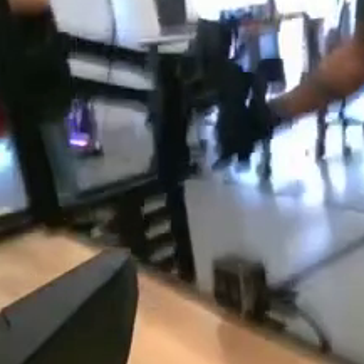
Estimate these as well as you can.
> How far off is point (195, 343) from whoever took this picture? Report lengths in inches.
approximately 16.5 in
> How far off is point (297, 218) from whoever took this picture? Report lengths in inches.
approximately 97.4 in
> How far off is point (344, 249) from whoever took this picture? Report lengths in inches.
approximately 82.8 in
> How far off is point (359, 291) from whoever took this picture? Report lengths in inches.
approximately 70.2 in
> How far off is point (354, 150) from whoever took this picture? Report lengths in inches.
approximately 132.4 in
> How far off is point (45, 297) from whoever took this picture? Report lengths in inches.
approximately 3.2 in
